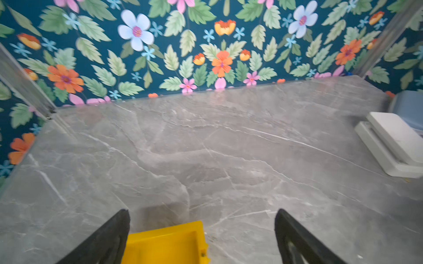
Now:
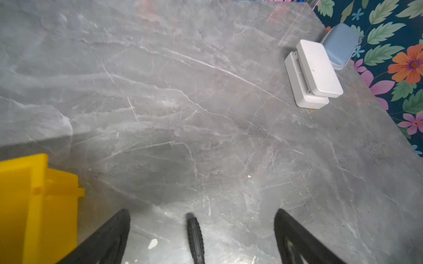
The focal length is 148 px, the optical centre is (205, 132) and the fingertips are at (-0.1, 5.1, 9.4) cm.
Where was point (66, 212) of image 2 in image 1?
out of view
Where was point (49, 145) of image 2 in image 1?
[174, 208]
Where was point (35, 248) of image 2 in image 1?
out of view
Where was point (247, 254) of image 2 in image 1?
out of view
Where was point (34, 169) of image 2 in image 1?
[198, 234]
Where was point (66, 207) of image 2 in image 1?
out of view
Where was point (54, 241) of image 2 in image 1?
out of view
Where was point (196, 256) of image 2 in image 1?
out of view
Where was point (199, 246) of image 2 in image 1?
out of view
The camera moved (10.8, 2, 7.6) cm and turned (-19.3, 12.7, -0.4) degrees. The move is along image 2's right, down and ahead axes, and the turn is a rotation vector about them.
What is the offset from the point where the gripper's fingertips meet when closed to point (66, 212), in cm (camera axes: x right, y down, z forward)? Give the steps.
In image 1: out of view, so can't triangulate
Estimated depth ~ 17.2 cm
Right of the camera ~ -16.2 cm
Down from the camera ~ 8.7 cm
Offset = (right, down, depth) - fingertips = (-16.2, 8.7, 17.2) - (-0.1, 5.1, 9.4) = (-16.1, 3.6, 7.8) cm
Is that point where the fingertips would close? no
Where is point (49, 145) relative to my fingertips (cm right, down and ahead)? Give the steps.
In image 1: (174, 208)
Lens distortion: small
With the camera's turn undone = (174, 208) rotated by (19.3, -12.7, 0.4) degrees = (142, 155)
Shift in x = 142 - 49 = 93 px
Pixels from centre = 142 - 205 = -63 px
Depth = (focal length * move right - pixels from centre * move ahead) / shift = (148 * 10.8 - (-63) * 7.6) / 93 = (1598.4 - (-478.8)) / 93 = 2077.2 / 93 = 22.3 cm
Right of the camera ~ -23.6 cm
Down from the camera ~ 1.8 cm
Offset = (right, down, depth) - fingertips = (-23.6, 1.8, 22.3) - (-0.1, 5.1, 9.4) = (-23.5, -3.3, 12.9) cm
Is that point where the fingertips would close? no
